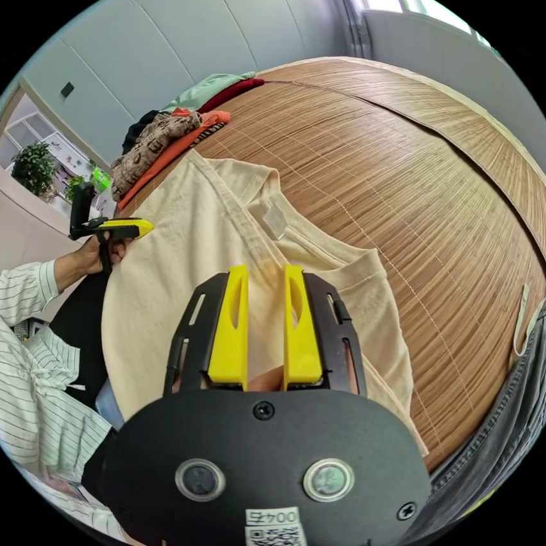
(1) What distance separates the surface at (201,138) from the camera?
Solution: From where the picture was taken, the surface at (201,138) is about 39.2 centimeters away.
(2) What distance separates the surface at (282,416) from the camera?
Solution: From where the picture was taken, the surface at (282,416) is about 4.2 centimeters away.
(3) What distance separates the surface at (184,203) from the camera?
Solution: From where the picture was taken, the surface at (184,203) is about 28.2 centimeters away.
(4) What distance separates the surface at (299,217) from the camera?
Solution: From where the picture was taken, the surface at (299,217) is about 21.4 centimeters away.
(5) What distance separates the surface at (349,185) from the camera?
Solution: From where the picture was taken, the surface at (349,185) is about 21.8 centimeters away.
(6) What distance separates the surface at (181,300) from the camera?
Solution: From where the picture was taken, the surface at (181,300) is about 21.2 centimeters away.
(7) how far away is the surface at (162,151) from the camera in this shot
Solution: From the lens, the surface at (162,151) is about 37.1 centimeters away.
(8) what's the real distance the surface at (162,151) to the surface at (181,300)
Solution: distance from the surface at (162,151) to the surface at (181,300) is roughly 45.3 centimeters
